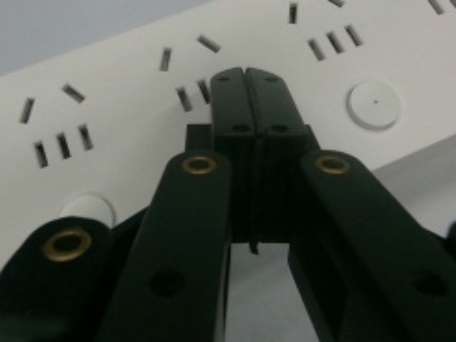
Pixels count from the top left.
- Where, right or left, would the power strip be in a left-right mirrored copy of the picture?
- left
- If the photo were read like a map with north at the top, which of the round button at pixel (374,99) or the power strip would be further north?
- the power strip
